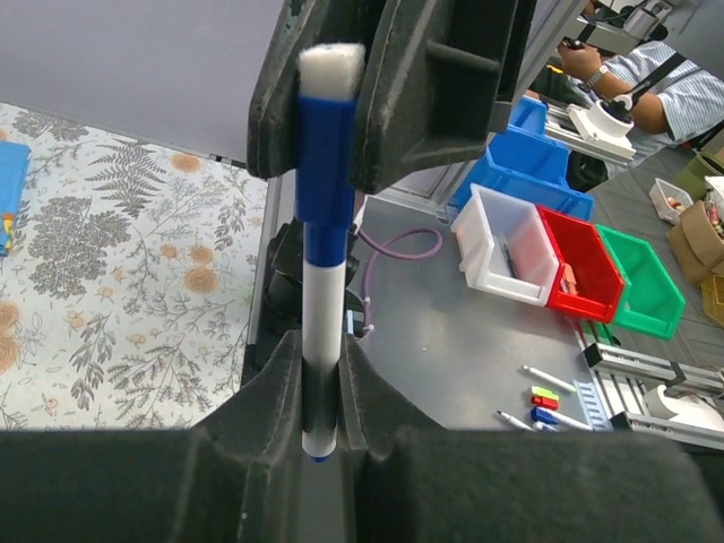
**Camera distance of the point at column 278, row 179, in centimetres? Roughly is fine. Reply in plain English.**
It's about 75 cm away.

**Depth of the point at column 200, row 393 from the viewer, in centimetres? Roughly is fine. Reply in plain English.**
Roughly 48 cm.

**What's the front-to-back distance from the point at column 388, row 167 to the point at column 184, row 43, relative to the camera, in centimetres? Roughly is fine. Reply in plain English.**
Around 57 cm, I think.

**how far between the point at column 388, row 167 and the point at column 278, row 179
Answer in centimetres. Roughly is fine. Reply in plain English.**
Close to 69 cm.

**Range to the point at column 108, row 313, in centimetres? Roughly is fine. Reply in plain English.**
I'd estimate 50 cm.

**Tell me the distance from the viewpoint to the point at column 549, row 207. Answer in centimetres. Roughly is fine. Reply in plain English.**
84 cm, roughly.

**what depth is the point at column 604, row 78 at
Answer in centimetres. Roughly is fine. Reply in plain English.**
It's roughly 126 cm from the lens.

